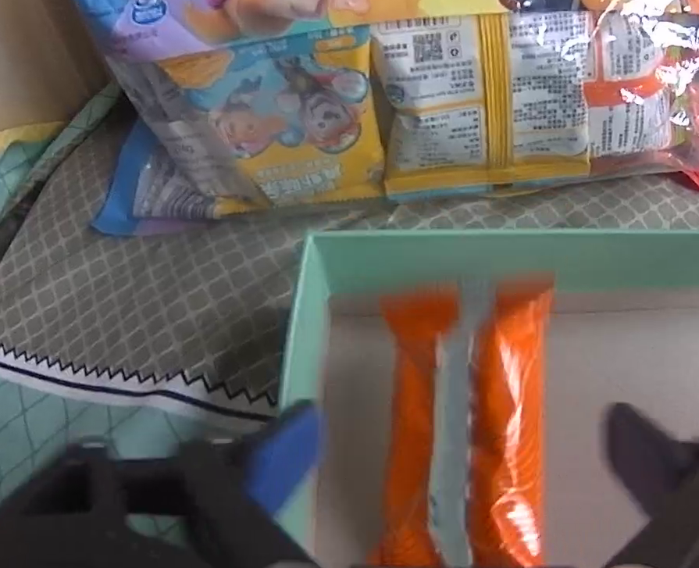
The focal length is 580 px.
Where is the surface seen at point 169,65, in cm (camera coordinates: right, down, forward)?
(-8.6, -9.9, 24.8)

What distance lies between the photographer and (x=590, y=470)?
0.675 feet

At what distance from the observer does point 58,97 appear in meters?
0.396

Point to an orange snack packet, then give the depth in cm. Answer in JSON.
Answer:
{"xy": [508, 416], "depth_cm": 20.3}

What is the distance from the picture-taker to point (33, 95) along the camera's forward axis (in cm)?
38.4

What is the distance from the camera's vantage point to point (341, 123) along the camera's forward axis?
0.860ft

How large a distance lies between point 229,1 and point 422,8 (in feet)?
0.273

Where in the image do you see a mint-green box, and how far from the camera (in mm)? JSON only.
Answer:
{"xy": [688, 255], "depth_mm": 212}

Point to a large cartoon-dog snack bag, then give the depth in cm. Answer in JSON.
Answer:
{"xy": [375, 3], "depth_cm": 22.1}

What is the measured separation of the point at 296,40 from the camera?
0.236 meters

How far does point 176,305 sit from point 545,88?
0.661 feet

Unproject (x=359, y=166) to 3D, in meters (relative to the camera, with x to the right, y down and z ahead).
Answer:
(0.004, -0.057, 0.281)

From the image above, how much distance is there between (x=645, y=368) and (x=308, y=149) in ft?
0.606

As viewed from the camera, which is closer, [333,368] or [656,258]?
[656,258]

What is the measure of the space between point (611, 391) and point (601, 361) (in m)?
0.015

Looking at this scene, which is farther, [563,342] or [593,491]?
[563,342]

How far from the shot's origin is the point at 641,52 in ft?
0.744

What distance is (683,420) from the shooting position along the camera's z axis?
209 millimetres

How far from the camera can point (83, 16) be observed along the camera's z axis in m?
0.233

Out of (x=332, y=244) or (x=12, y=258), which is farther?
(x=12, y=258)
